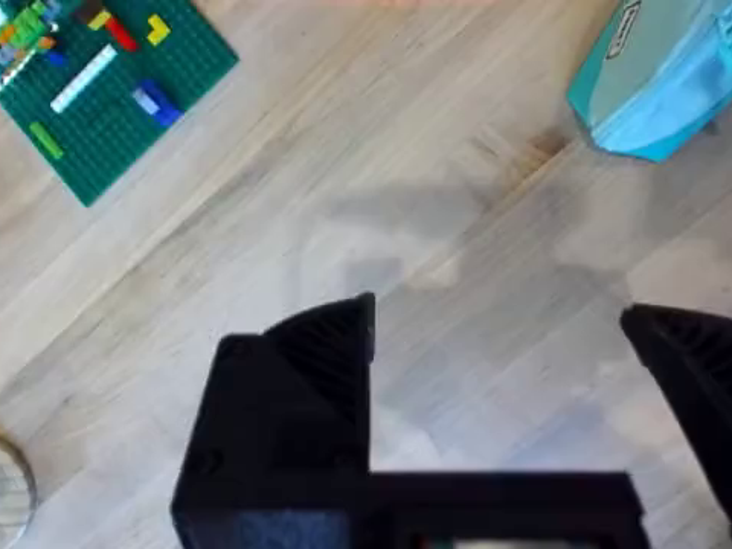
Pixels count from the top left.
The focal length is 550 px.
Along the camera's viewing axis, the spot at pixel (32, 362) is 43.7 cm out.
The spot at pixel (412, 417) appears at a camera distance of 39.2 cm.
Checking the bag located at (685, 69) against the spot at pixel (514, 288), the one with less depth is the bag located at (685, 69).
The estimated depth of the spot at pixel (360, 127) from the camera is 39.1 cm.
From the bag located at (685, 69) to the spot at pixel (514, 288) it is 16.3 cm.
